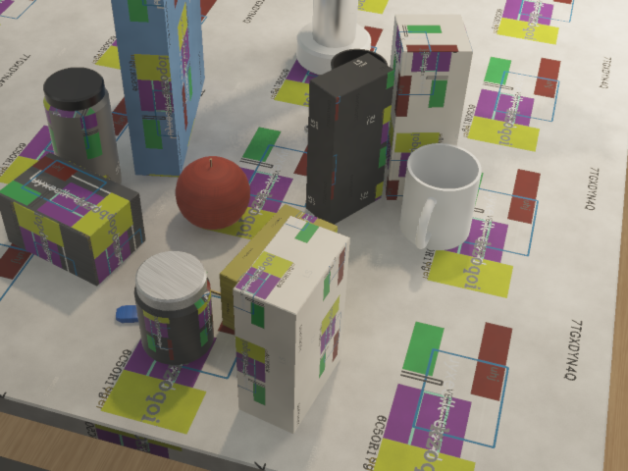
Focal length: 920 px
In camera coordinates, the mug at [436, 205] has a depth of 97.7 centimetres.
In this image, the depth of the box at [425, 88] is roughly 97.0 centimetres.
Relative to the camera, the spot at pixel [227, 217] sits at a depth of 99.8 centimetres.
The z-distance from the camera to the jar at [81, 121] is 97.7 centimetres.
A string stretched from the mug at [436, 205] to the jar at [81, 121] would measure 38.6 centimetres.
